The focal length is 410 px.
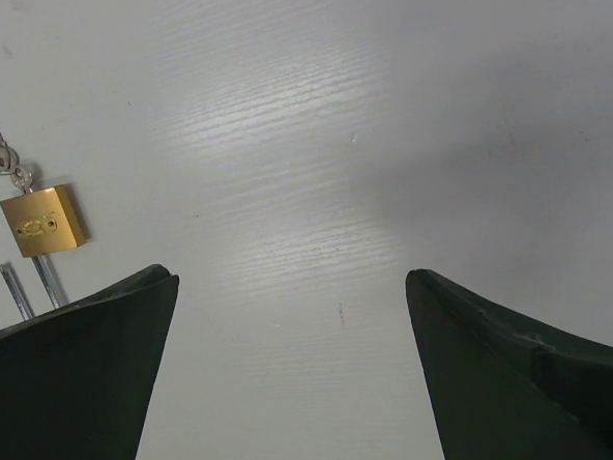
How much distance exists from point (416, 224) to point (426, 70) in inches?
3.37

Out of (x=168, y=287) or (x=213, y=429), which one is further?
(x=213, y=429)

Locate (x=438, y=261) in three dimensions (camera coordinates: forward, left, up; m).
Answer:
(0.247, -0.079, -0.019)

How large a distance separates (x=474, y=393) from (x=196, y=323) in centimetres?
23.7

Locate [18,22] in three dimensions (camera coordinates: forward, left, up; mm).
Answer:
(255, 188, 135)

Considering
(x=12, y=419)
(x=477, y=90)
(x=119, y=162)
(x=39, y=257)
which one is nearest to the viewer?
(x=12, y=419)

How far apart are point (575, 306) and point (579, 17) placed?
0.508 feet

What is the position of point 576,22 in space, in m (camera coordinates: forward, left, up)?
(0.197, -0.131, 0.101)

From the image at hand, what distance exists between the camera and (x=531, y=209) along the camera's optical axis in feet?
0.745

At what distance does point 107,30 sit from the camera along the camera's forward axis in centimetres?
24.4

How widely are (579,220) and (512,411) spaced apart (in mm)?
185

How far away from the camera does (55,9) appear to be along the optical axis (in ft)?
0.811

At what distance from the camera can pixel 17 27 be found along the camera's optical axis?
0.256m

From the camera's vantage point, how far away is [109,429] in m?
0.097

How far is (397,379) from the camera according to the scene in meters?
0.277

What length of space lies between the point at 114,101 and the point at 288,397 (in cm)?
23.9

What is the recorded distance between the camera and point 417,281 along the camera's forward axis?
0.452ft

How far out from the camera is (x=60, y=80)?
26.1 cm

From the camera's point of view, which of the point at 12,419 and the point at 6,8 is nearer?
the point at 12,419

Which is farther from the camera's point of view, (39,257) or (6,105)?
(39,257)

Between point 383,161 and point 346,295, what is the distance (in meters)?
0.090

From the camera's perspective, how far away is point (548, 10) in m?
0.197

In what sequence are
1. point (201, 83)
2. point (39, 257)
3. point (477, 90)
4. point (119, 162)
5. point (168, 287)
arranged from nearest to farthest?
1. point (168, 287)
2. point (477, 90)
3. point (201, 83)
4. point (119, 162)
5. point (39, 257)
